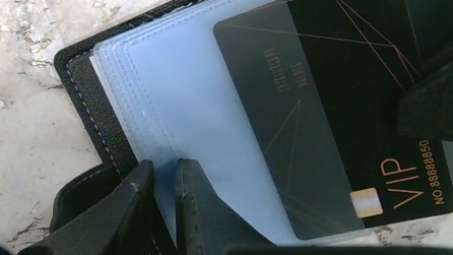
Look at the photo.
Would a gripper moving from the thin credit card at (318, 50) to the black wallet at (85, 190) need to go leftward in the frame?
yes
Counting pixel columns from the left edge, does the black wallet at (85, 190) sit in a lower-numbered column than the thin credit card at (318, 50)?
yes
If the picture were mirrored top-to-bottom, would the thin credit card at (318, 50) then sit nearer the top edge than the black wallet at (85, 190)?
no
